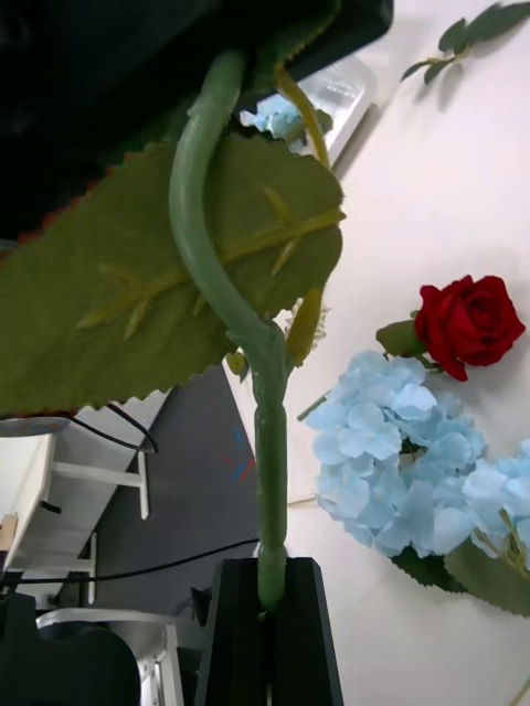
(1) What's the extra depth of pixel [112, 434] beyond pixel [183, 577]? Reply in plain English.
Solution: That's about 0.82 m.
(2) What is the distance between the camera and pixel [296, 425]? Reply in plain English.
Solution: It's roughly 0.59 m from the lens.
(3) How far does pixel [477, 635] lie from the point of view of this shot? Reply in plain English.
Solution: It's about 0.32 m away.
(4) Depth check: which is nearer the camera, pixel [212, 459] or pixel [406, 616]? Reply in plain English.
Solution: Pixel [406, 616].
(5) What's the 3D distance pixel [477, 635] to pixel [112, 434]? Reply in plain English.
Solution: The distance is about 2.98 m.
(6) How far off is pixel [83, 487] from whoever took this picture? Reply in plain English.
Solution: It's 3.26 m away.
